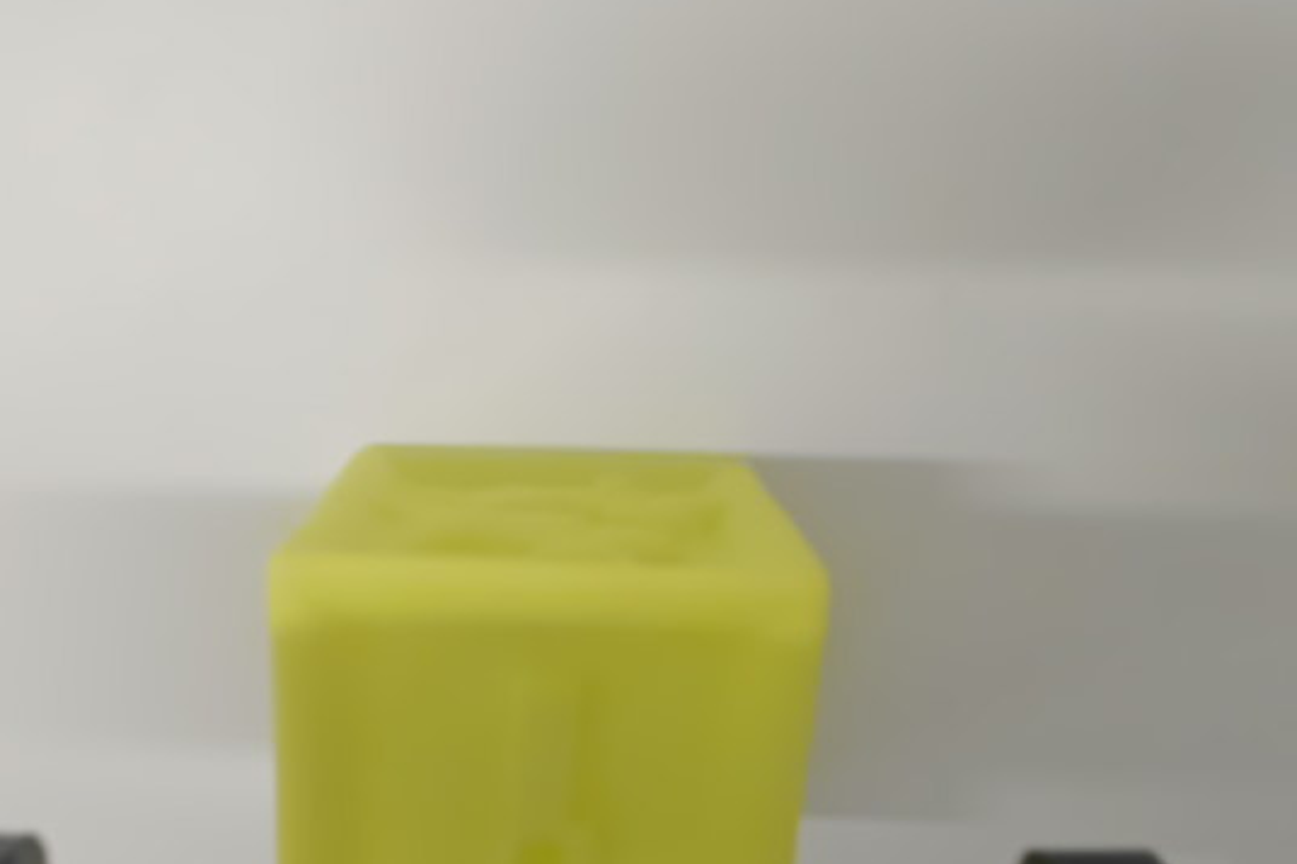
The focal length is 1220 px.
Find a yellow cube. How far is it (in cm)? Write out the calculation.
Location: (548, 657)
Edge pixels: (279, 740), (803, 756)
Apparent size = √((803 − 279)² + (756 − 740)²) = 524 px
True size ≈ 5.2 cm
Depth = focal length × true size / apparent size = 1220 × 5.2 / 524 = 12.1 cm
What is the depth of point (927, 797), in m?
0.17
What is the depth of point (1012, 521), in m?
0.16
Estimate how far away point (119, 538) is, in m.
0.17
